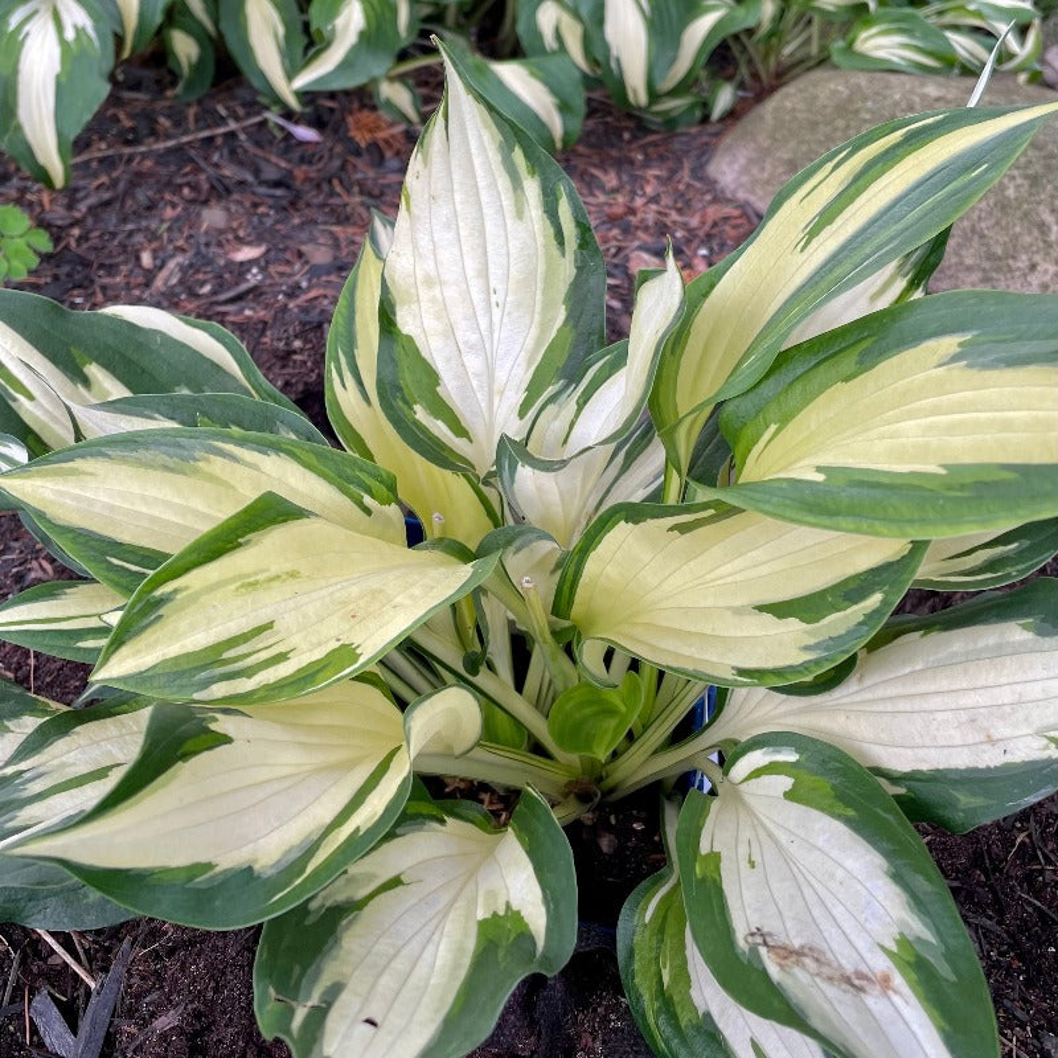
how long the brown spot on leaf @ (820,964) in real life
4.7 cm
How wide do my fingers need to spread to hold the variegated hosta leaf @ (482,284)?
7.5 cm
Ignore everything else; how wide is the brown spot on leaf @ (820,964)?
0.8 cm
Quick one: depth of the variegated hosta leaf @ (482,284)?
50.8 cm
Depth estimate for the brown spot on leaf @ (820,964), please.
44.3 cm
